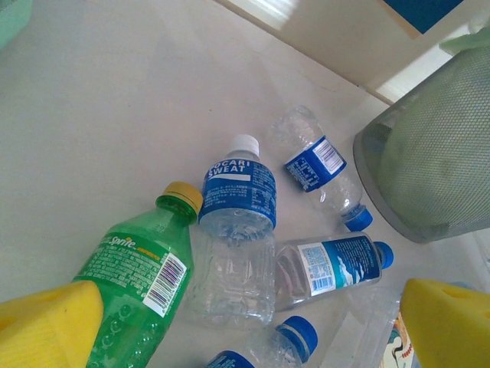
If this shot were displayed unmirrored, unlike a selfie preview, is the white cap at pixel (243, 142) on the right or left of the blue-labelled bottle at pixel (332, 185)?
left
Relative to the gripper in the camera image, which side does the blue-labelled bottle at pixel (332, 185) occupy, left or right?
right
